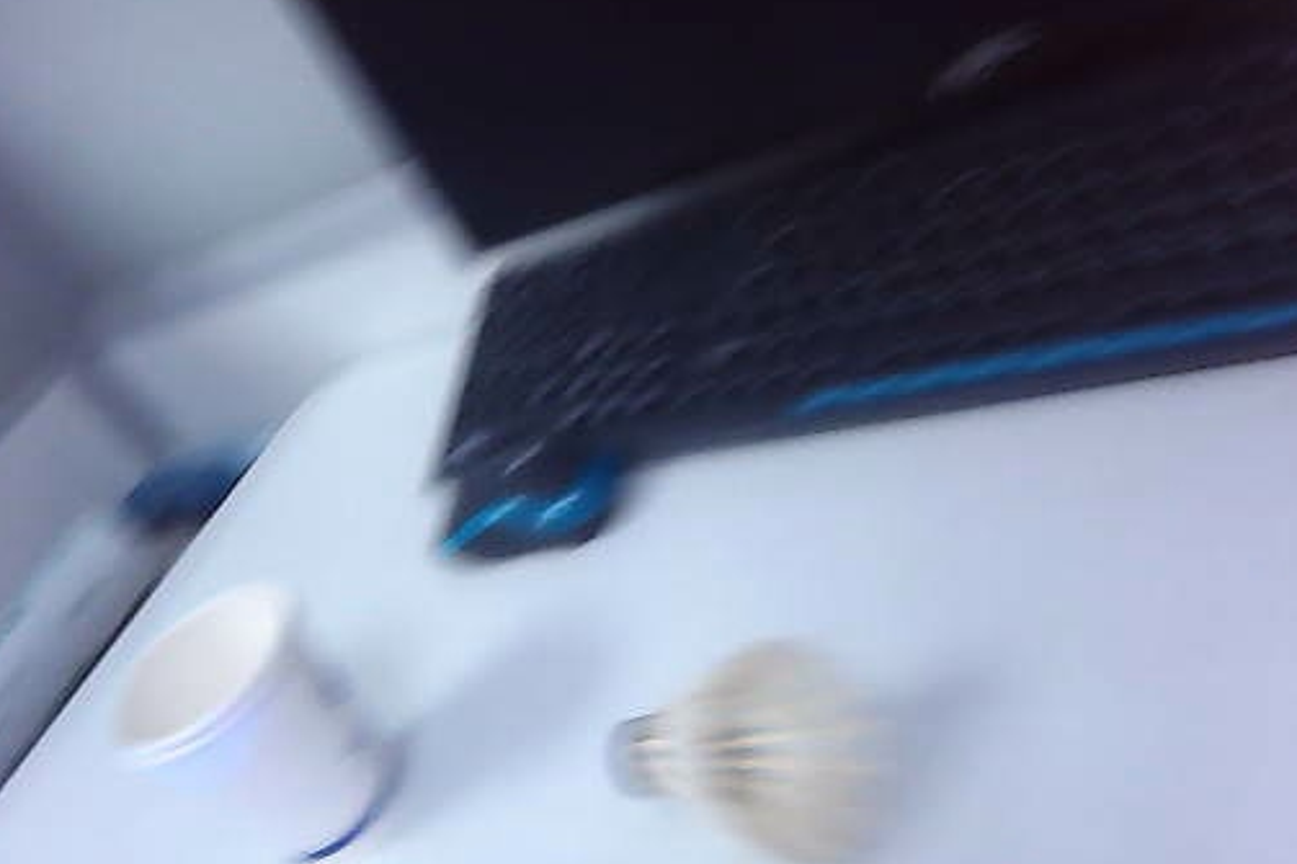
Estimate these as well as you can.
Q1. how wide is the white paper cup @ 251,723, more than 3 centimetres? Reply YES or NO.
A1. YES

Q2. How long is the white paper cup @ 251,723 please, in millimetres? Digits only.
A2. 101

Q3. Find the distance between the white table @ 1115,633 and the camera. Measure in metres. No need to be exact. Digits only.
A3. 0.34

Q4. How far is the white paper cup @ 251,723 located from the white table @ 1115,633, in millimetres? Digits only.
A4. 265

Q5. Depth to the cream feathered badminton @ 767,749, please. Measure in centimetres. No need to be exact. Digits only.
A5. 35

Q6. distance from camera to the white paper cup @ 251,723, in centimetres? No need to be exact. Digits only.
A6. 38

